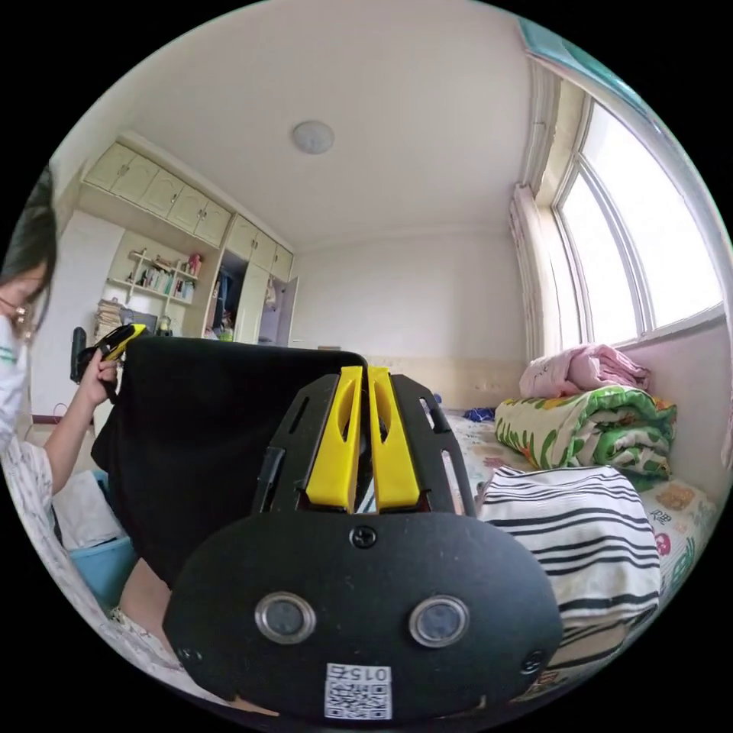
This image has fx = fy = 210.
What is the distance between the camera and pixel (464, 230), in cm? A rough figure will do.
roughly 344 cm

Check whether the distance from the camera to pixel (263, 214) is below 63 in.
no

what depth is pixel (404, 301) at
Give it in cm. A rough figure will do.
roughly 385 cm

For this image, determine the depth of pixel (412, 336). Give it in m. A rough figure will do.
roughly 3.76 m

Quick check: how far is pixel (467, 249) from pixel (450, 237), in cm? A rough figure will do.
roughly 45 cm

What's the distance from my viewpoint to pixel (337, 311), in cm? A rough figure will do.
roughly 431 cm

